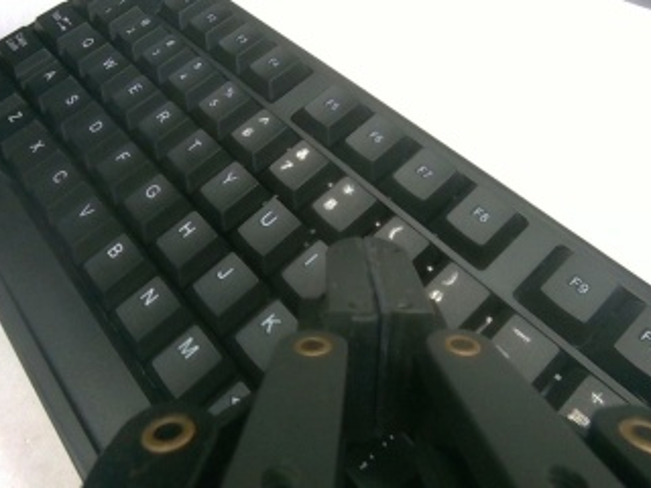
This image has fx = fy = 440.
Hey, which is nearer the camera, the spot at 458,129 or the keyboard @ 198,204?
keyboard @ 198,204
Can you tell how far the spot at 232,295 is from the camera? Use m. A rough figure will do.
0.11
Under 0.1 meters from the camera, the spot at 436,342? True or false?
true
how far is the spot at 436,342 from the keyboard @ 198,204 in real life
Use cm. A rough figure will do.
9
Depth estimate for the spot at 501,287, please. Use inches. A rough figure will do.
4
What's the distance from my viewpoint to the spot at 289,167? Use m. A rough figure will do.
0.13
